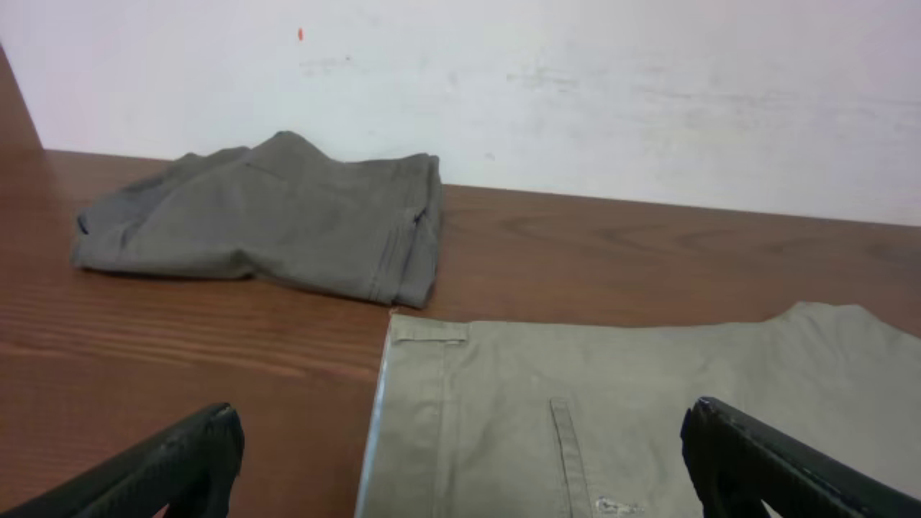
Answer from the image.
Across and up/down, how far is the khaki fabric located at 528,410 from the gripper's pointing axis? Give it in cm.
Right: 4.3 cm / down: 15.1 cm
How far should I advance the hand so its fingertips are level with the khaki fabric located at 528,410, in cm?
16.0 cm
